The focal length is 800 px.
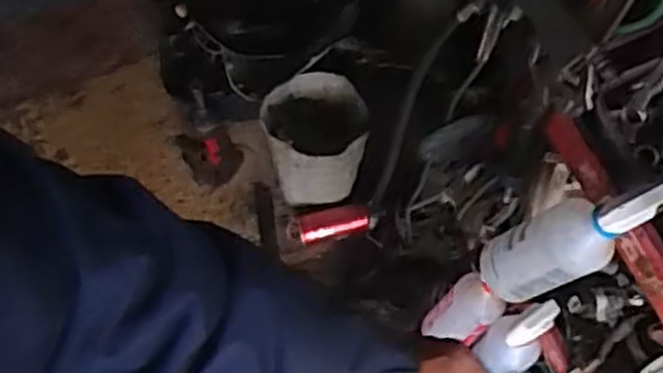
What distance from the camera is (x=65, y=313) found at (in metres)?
0.368

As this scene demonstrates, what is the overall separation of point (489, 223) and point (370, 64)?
479 millimetres

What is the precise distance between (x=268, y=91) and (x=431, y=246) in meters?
0.397

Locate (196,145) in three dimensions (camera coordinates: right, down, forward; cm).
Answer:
(-24.7, -7.5, 145.3)

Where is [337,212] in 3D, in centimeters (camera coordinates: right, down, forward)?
(1.2, 4.8, 148.1)

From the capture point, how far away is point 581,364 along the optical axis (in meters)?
0.950

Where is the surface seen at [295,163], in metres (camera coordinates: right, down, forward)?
(-0.063, -0.040, 1.373)

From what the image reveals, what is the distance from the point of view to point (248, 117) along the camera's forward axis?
160.7 centimetres

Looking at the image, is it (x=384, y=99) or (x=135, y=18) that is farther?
(x=135, y=18)

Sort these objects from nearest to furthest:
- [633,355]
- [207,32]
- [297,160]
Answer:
[633,355] < [297,160] < [207,32]

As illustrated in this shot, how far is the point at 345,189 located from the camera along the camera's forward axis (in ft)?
4.782

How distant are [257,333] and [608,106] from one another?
453 millimetres

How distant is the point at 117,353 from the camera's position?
1.346 ft

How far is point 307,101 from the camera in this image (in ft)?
4.922

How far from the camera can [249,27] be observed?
1.516 m

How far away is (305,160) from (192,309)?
0.932 m

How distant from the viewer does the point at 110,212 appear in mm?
409

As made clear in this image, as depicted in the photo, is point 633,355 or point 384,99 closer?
point 633,355

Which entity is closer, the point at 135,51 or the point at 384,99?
the point at 384,99

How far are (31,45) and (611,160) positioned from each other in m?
1.378

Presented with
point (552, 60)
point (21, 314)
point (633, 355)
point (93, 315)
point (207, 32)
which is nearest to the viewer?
point (21, 314)

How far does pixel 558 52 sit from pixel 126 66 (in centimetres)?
119.5

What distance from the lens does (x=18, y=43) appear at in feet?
5.665
